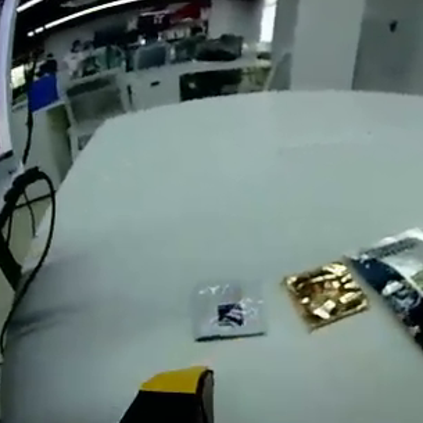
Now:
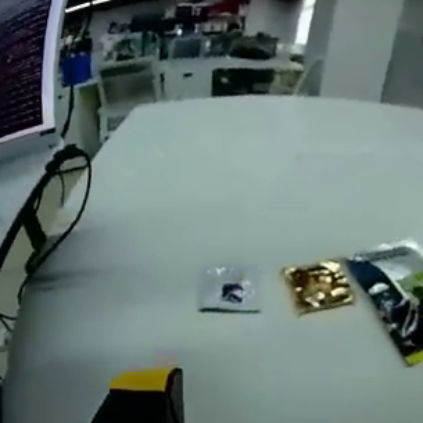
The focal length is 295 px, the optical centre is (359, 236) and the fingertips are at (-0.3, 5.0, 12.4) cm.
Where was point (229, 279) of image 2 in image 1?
[224, 300]
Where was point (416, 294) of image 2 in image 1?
out of view
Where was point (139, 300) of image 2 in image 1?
[130, 333]
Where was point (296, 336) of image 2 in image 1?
[309, 354]
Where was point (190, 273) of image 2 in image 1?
[182, 296]
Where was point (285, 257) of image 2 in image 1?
[283, 266]
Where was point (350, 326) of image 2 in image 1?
[367, 335]
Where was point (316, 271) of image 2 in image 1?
[320, 276]
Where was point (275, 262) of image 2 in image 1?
[274, 272]
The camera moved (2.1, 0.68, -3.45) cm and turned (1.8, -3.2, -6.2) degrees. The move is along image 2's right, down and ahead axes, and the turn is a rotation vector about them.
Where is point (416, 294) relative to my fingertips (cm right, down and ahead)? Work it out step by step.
Same point in image 1: out of view, so can't triangulate
Estimated depth ≈ 31.9 cm
Right of the camera ≈ 6.3 cm
Down from the camera ≈ 6.4 cm
Offset = (right, down, depth) - fingertips = (6.3, 6.4, 31.9) - (-0.3, 5.0, 12.4) = (6.6, 1.4, 19.5) cm
Between the fingers? no
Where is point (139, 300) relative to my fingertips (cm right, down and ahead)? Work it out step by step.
Same point in image 1: (130, 333)
Lens distortion: too large to triangulate
Estimated depth ≈ 23.2 cm
Right of the camera ≈ -22.3 cm
Down from the camera ≈ 6.4 cm
Offset = (right, down, depth) - fingertips = (-22.3, 6.4, 23.2) - (-0.3, 5.0, 12.4) = (-22.0, 1.4, 10.8) cm
Between the fingers? no
